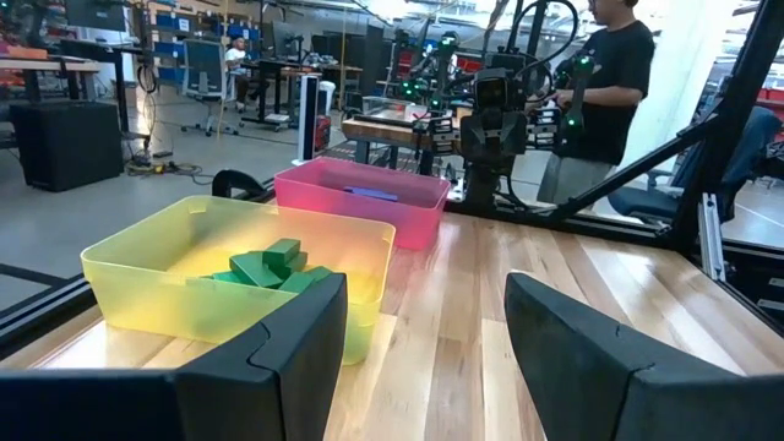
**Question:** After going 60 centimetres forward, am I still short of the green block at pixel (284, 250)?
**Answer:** no

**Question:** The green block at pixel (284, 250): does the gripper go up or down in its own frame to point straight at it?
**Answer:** down

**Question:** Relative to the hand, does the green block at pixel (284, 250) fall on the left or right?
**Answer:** left

